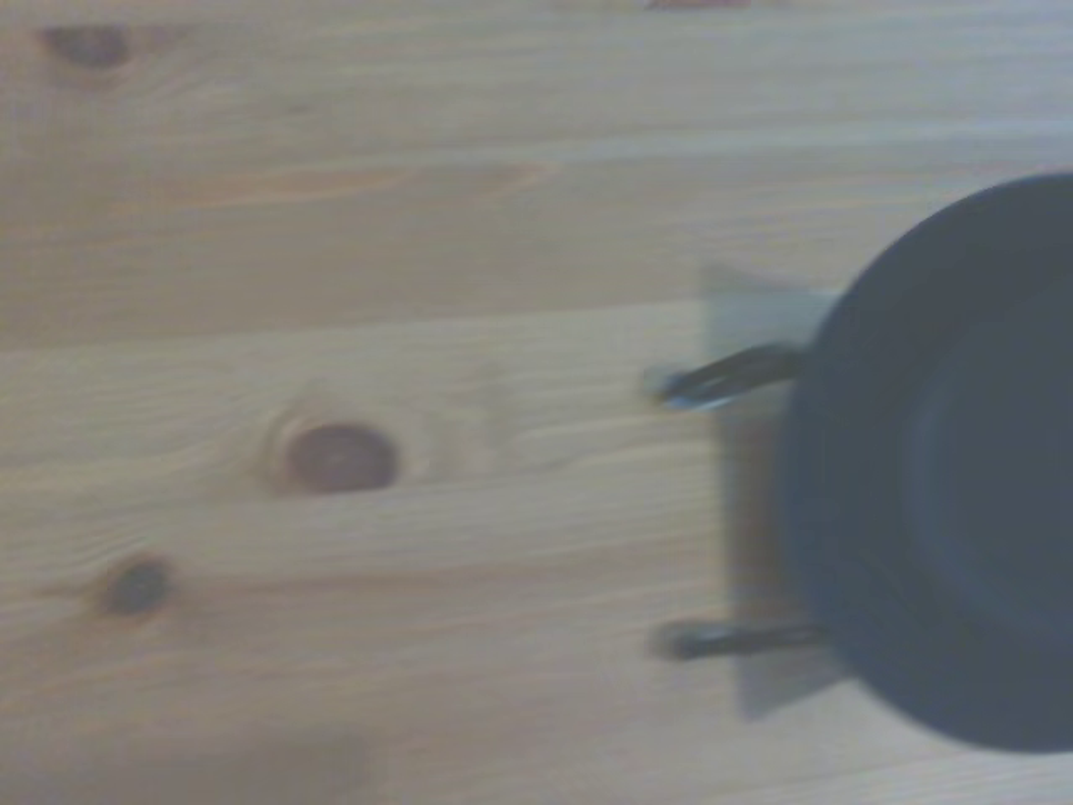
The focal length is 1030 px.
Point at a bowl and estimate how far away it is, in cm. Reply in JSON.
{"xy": [956, 470], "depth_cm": 30.0}
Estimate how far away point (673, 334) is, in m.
0.31
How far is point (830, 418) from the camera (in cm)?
29.0
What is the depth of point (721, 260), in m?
0.32
